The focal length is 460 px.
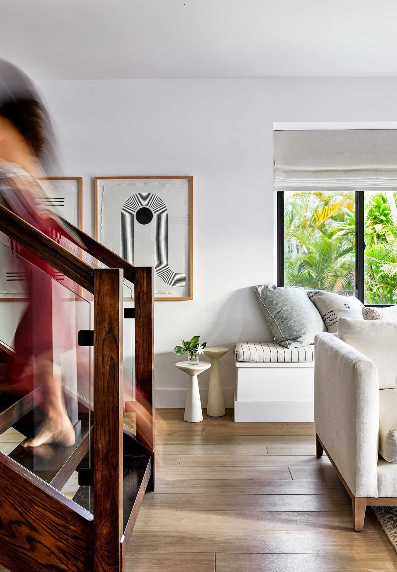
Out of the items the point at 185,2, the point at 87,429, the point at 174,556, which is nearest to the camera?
the point at 87,429

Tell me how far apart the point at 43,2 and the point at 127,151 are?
1.28 m

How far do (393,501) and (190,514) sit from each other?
0.86m

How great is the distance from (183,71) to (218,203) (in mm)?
1047

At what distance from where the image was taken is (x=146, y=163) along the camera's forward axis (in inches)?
146

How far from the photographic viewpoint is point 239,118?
12.1 feet

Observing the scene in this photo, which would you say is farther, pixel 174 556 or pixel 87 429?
pixel 174 556

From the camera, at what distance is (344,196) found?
13.3ft

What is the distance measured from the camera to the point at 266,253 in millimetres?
3722

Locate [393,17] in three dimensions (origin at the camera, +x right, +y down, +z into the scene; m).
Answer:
(1.17, -1.62, 2.75)

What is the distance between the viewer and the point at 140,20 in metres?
2.79

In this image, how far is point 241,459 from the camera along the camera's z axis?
263 cm

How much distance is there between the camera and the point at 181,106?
3.69 meters

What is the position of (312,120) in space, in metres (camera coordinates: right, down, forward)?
(0.92, -1.33, 3.68)

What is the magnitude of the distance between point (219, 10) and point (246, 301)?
6.74 feet

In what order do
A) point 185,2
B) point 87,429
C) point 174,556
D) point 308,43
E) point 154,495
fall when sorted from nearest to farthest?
1. point 87,429
2. point 174,556
3. point 154,495
4. point 185,2
5. point 308,43

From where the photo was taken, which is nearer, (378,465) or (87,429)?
(87,429)

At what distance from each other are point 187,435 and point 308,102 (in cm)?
272

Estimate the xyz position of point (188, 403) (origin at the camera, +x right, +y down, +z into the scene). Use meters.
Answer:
(-0.07, 0.85, 3.35)

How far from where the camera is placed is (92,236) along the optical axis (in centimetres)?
372

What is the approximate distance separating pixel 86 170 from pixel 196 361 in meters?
1.78

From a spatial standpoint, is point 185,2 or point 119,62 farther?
point 119,62

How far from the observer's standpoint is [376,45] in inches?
122
